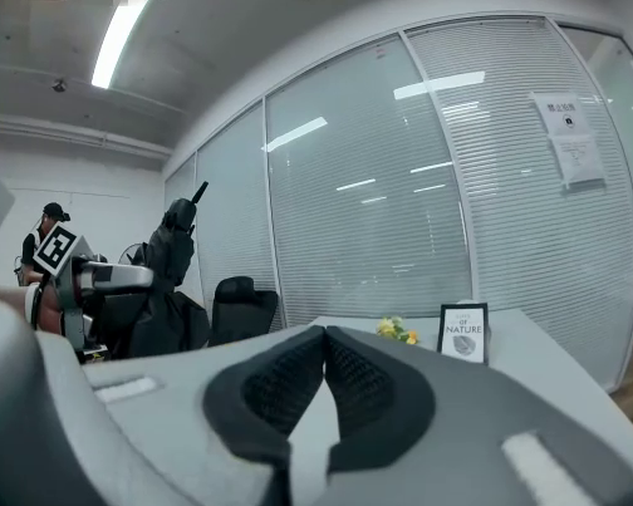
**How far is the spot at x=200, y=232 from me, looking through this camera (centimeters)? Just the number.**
177.3

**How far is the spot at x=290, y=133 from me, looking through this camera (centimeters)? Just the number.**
113.2

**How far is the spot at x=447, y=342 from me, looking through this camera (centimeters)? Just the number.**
49.5

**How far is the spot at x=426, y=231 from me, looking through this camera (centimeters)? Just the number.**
79.6

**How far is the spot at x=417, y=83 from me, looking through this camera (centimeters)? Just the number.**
70.5

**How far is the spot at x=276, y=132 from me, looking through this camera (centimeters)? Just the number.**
119.1

